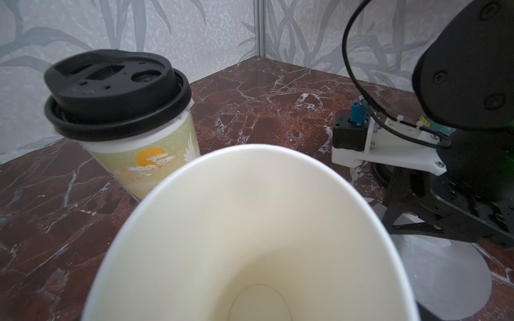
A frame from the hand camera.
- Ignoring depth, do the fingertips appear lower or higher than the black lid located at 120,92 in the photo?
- Lower
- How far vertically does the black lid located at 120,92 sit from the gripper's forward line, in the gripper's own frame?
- 74 millimeters up
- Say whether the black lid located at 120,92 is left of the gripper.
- Yes
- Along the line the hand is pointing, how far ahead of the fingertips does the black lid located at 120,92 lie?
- 45 millimeters
